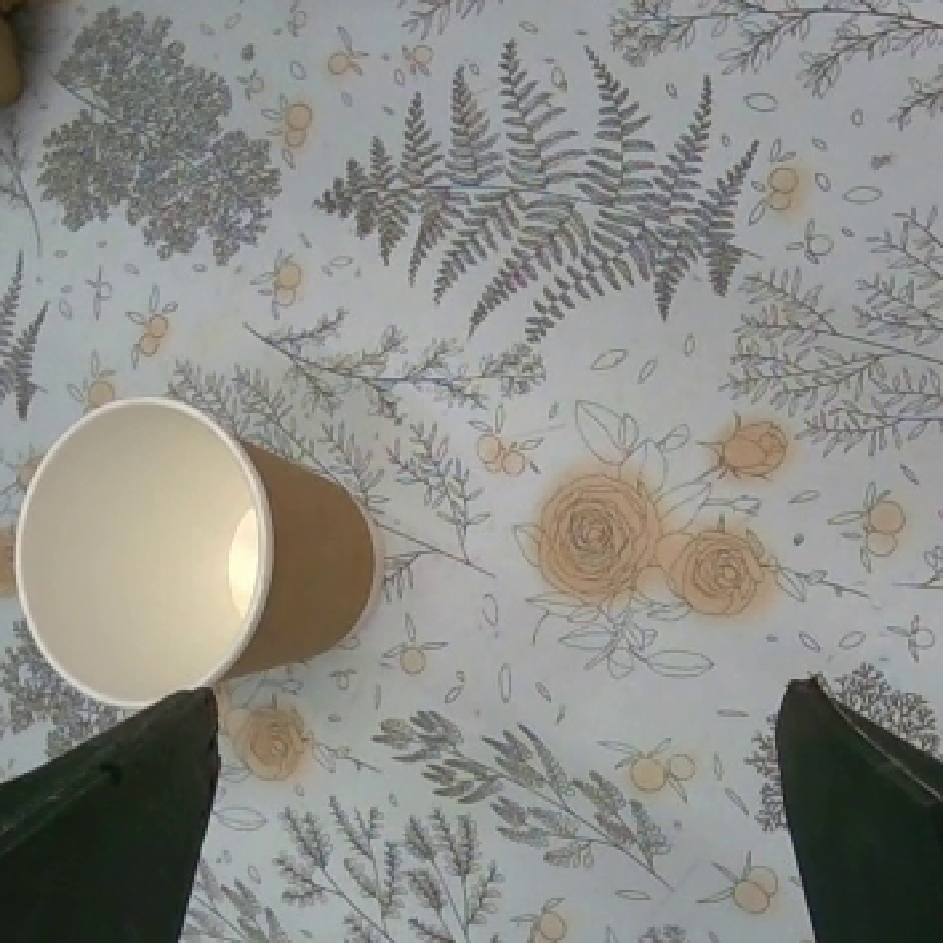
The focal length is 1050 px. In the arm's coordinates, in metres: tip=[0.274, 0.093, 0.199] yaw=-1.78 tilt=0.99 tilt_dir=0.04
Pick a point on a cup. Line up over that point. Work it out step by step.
Cup: at (182, 560)
Where the gripper would land: (721, 683)
Offset right in the picture ≈ -0.178 m
Offset up in the picture ≈ 0.040 m
Picture right, in the arm's axes = (cos(yaw), sin(yaw)) = (cos(-1.78), sin(-1.78)) = (-0.208, -0.978)
Picture up, in the arm's axes = (-sin(yaw), cos(yaw)) = (0.978, -0.208)
Move = offset right × picture right + offset up × picture up = -0.178 × (-0.208, -0.978) + 0.040 × (0.978, -0.208) = (0.076, 0.166) m
New position = tip + move = (0.274, 0.093) + (0.076, 0.166) = (0.350, 0.259) m
Length of the move = √(0.076² + 0.166²) = 0.183 m
Lined up before the move (within 0.02 m)? 0.183 ≥ 0.02, so no
